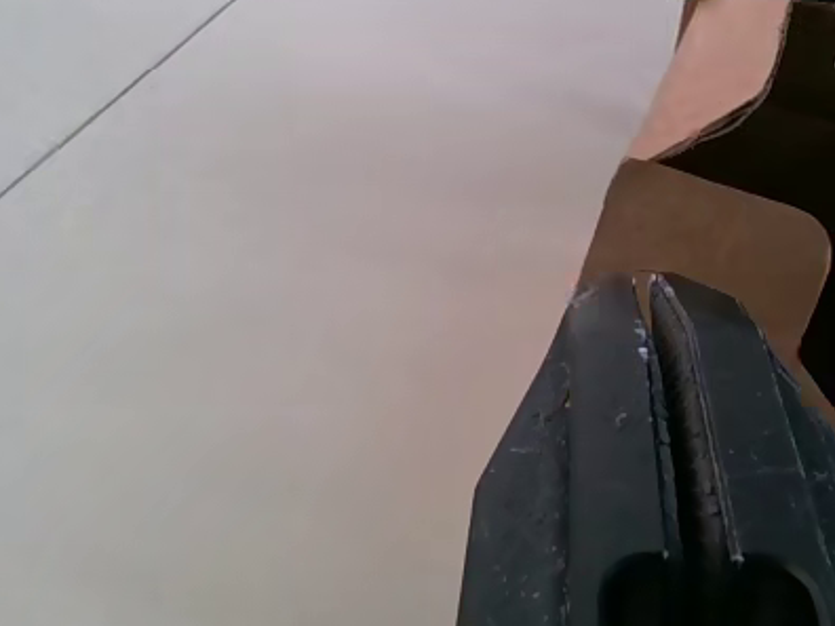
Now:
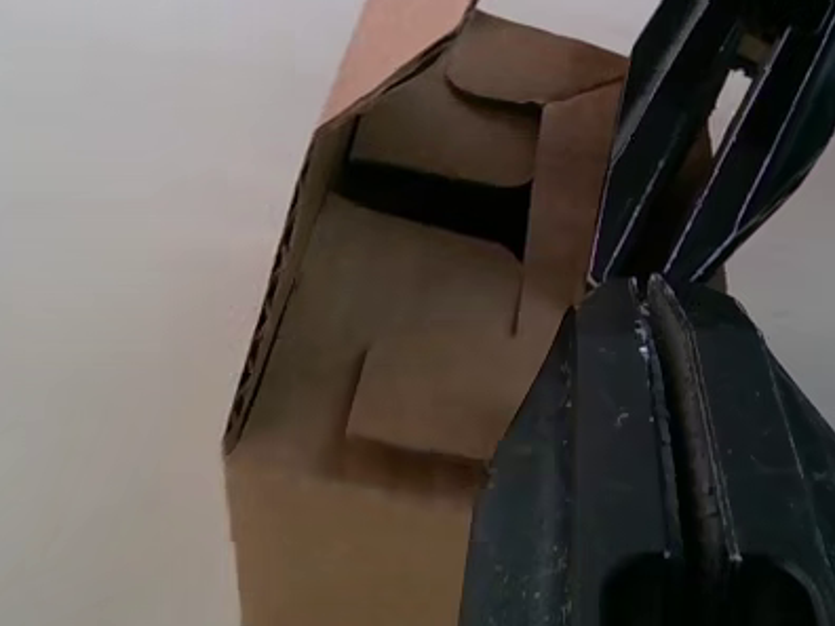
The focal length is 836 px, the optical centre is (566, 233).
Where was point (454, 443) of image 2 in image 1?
hidden
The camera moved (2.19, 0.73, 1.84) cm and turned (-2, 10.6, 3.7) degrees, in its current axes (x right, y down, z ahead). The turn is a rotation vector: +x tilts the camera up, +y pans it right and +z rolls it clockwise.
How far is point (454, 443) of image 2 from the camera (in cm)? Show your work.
Match in image 1: hidden, so can't triangulate
Depth by eye ~ 10.9 cm
